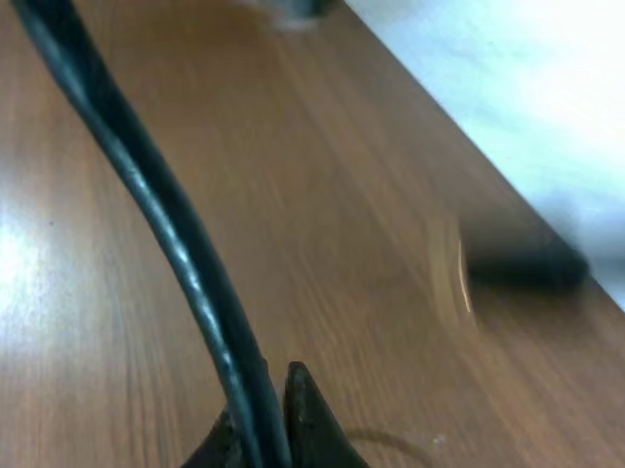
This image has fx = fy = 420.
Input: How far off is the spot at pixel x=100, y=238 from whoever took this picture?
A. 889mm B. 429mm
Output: B
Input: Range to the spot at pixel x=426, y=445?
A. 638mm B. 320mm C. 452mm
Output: B
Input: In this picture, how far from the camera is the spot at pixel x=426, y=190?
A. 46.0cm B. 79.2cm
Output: A
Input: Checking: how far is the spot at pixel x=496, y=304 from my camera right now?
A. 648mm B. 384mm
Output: B
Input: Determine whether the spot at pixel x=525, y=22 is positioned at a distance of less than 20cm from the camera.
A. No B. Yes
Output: A
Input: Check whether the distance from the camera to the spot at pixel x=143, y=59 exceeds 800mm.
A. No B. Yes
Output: A
